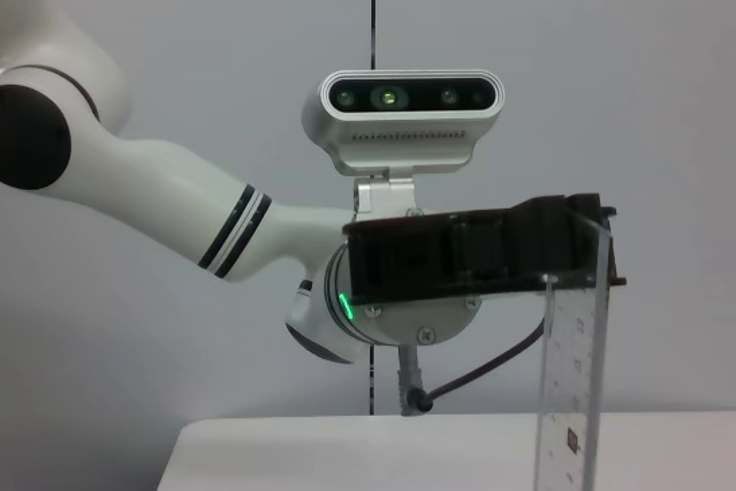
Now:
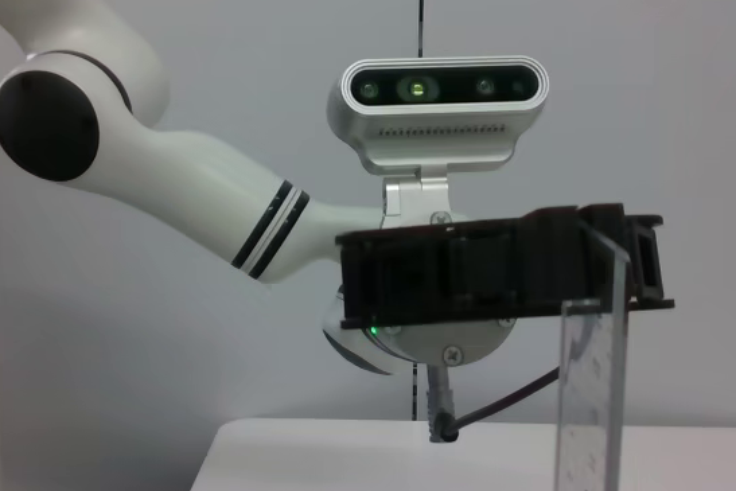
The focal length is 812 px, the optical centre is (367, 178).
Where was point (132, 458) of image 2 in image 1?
[96, 461]
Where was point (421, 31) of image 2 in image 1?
[373, 38]
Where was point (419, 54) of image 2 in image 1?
[374, 61]
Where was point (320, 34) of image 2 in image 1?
[276, 43]
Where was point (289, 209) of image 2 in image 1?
[253, 211]
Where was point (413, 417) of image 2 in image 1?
[371, 412]
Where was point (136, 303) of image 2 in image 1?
[98, 308]
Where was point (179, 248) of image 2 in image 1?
[140, 253]
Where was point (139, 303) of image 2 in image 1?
[101, 308]
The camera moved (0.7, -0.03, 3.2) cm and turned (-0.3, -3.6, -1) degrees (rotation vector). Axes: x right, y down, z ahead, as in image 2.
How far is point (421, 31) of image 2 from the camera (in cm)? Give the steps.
Match in image 1: (373, 38)
Lens distortion: small
Corrected for the turn = (373, 38) rotated by (0.3, 3.6, 1) degrees = (427, 34)
Disparity in x = 427 - 421 = 6 px, too small to triangulate
Estimated depth: about 78.7 cm
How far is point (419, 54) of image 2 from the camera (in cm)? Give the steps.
Match in image 1: (374, 61)
Lens distortion: small
Corrected for the turn = (374, 61) rotated by (0.3, 3.6, 1) degrees = (427, 57)
Disparity in x = 427 - 419 = 8 px, too small to triangulate
Estimated depth: about 79.3 cm
